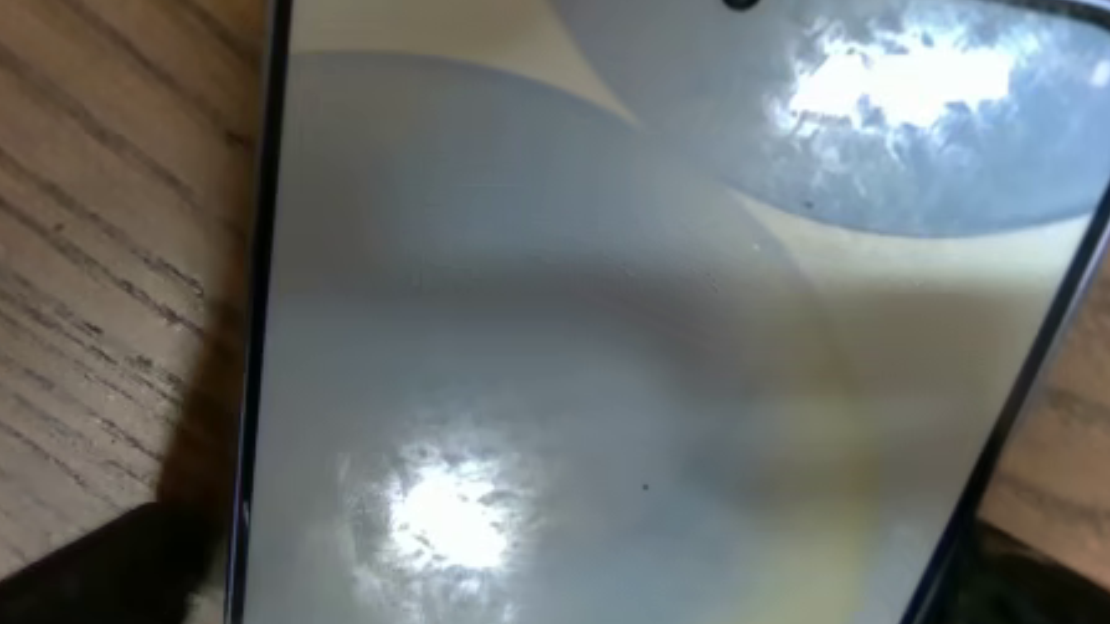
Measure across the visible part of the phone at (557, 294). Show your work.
True size ≈ 8.2 cm
Opposite edges: (254, 271), (1058, 332)
Size in pixels = √((1058 - 254)² + (332 - 271)²) = 806 px
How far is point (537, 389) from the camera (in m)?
0.083
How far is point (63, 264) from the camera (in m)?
0.084
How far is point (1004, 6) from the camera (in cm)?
7.1
